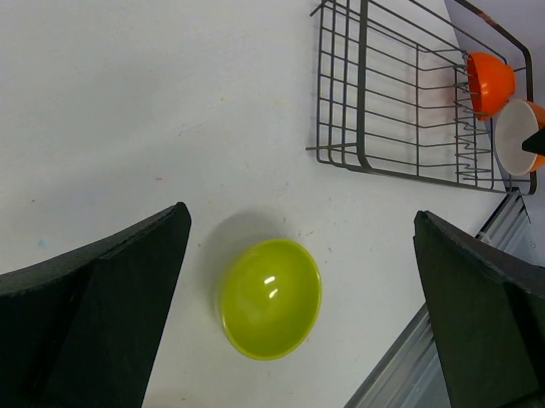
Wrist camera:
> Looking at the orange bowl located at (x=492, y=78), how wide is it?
2.8 in.
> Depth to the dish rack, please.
23.2 in.
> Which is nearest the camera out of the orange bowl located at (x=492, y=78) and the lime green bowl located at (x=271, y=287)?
The lime green bowl.
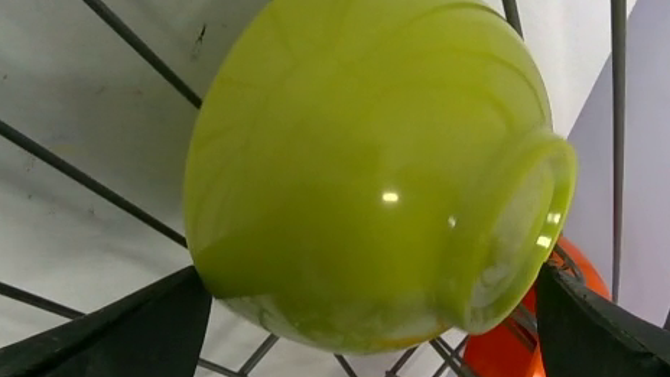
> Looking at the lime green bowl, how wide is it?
3.6 in.
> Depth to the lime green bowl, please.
4.4 in.
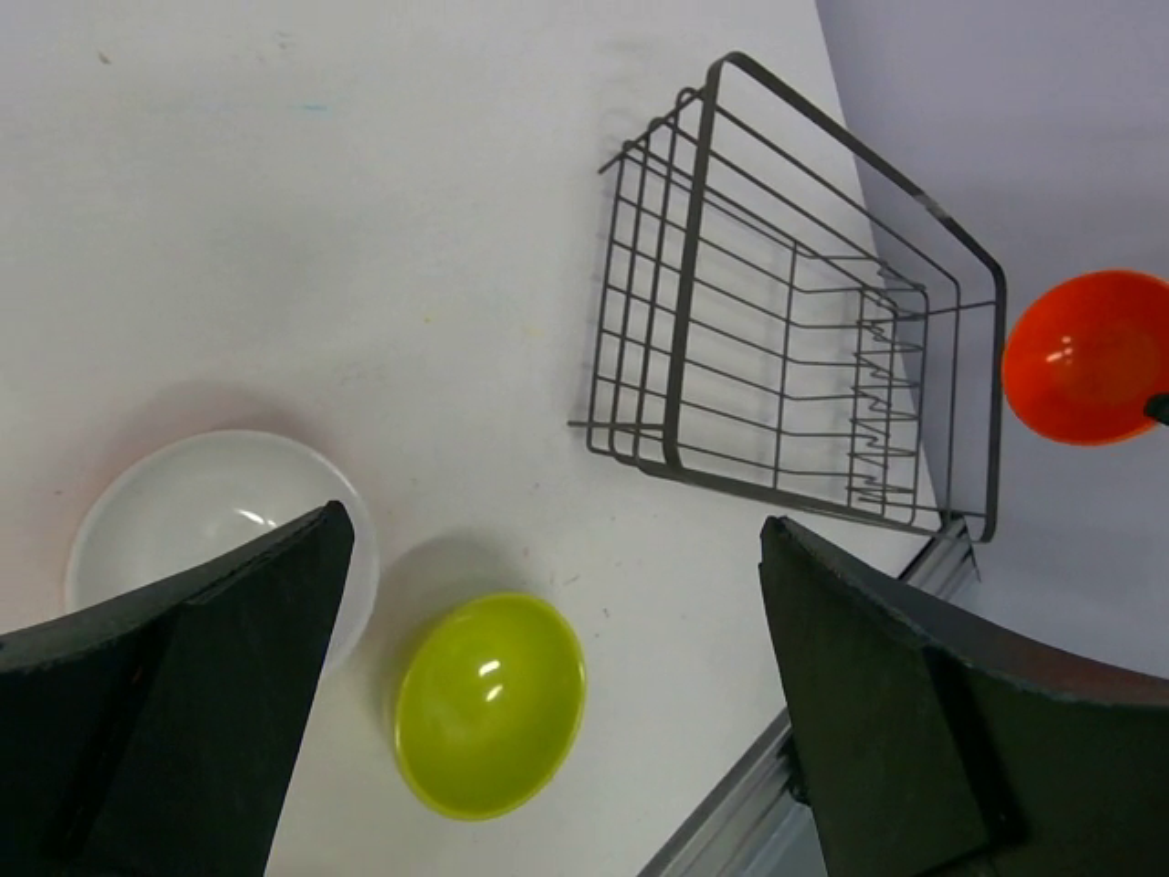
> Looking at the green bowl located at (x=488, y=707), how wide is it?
4.0 in.
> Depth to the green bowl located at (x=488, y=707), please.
15.7 in.
